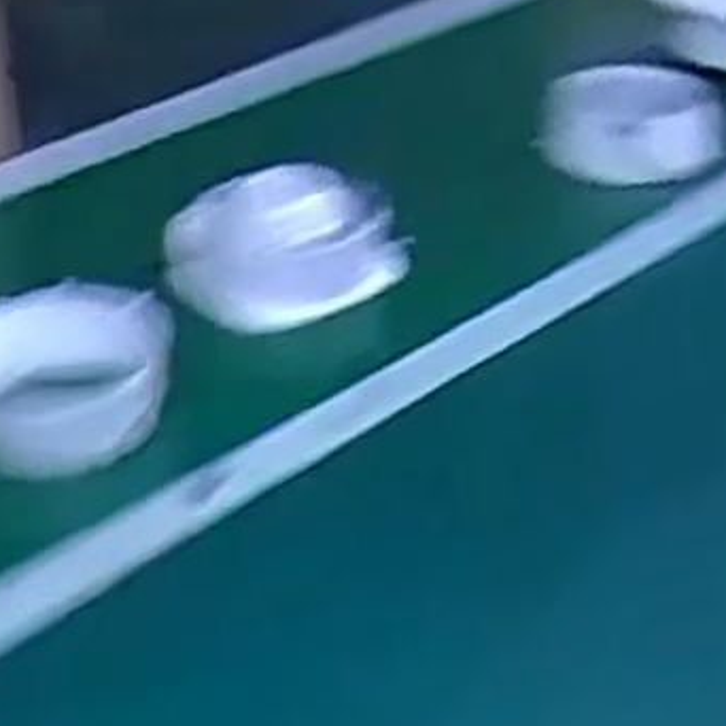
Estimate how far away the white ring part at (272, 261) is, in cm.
107.4
